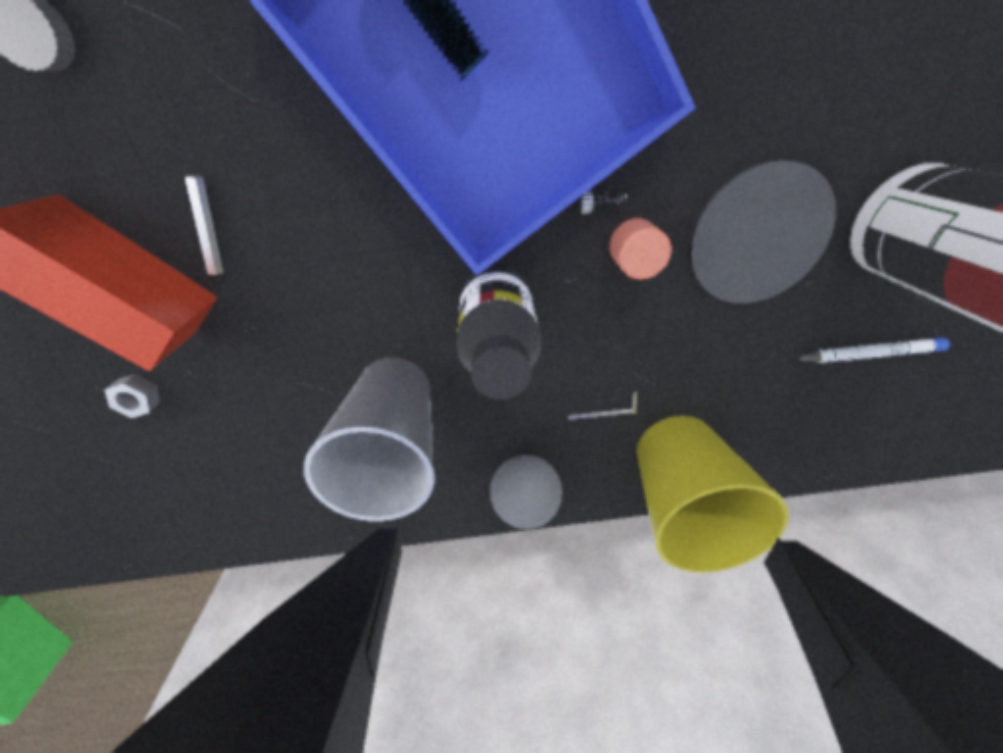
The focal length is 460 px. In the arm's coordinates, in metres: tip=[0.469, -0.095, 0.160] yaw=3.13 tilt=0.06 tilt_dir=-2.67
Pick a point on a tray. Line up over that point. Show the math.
Tray: pixel (506, 114)
Going straight down, the gripper lands at: (520, 263)
Error right in the picture: about -0.012 m
Error up in the picture: about 0.083 m
Picture right, in the arm's axes = (cos(yaw), sin(yaw)) = (cos(3.13), sin(3.13)) = (-1.000, 0.012)
Picture up, in the arm's axes = (-sin(yaw), cos(yaw)) = (-0.012, -1.000)
Move = error right * picture right + error up * picture up = -0.012 * (-1.000, 0.012) + 0.083 * (-0.012, -1.000) = (0.011, -0.083) m
Target = tip + move = (0.469, -0.095) + (0.011, -0.083) = (0.480, -0.178) m
Distance to move = sqrt(0.011^2 + (-0.083)^2) = 0.084 m
Lined up already (within 0.02 m)? 0.084 >= 0.02, so no
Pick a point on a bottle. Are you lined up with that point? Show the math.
Bottle: pixel (498, 332)
Going straight down, the gripper lands at: (520, 263)
Error right in the picture: about -0.017 m
Error up in the picture: about -0.009 m
Picture right, in the arm's axes = (cos(yaw), sin(yaw)) = (cos(3.13), sin(3.13)) = (-1.000, 0.012)
Picture up, in the arm's axes = (-sin(yaw), cos(yaw)) = (-0.012, -1.000)
Move = error right * picture right + error up * picture up = -0.017 * (-1.000, 0.012) + (-0.009) * (-0.012, -1.000) = (0.017, 0.009) m
Target = tip + move = (0.469, -0.095) + (0.017, 0.009) = (0.486, -0.086) m
Distance to move = sqrt(0.017^2 + 0.009^2) = 0.019 m
Lined up (within 0.02 m)? 0.019 < 0.02, so yes
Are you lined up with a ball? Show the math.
Ball: pixel (525, 491)
Going straight down, the gripper lands at: (520, 263)
Error right in the picture: about 0.008 m
Error up in the picture: about -0.156 m
Picture right, in the arm's axes = (cos(yaw), sin(yaw)) = (cos(3.13), sin(3.13)) = (-1.000, 0.012)
Picture up, in the arm's axes = (-sin(yaw), cos(yaw)) = (-0.012, -1.000)
Move = error right * picture right + error up * picture up = 0.008 * (-1.000, 0.012) + (-0.156) * (-0.012, -1.000) = (-0.006, 0.156) m
Target = tip + move = (0.469, -0.095) + (-0.006, 0.156) = (0.463, 0.061) m
Distance to move = sqrt((-0.006)^2 + 0.156^2) = 0.156 m
Lined up (within 0.02 m)? 0.156 >= 0.02, so no
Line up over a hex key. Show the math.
Hex key: pixel (610, 412)
Going straight down, the gripper lands at: (520, 263)
Error right in the picture: about 0.076 m
Error up in the picture: about -0.118 m
Picture right, in the arm's axes = (cos(yaw), sin(yaw)) = (cos(3.13), sin(3.13)) = (-1.000, 0.012)
Picture up, in the arm's axes = (-sin(yaw), cos(yaw)) = (-0.012, -1.000)
Move = error right * picture right + error up * picture up = 0.076 * (-1.000, 0.012) + (-0.118) * (-0.012, -1.000) = (-0.075, 0.119) m
Target = tip + move = (0.469, -0.095) + (-0.075, 0.119) = (0.394, 0.024) m
Distance to move = sqrt((-0.075)^2 + 0.119^2) = 0.141 m
Lined up already (within 0.02 m)? 0.141 >= 0.02, so no
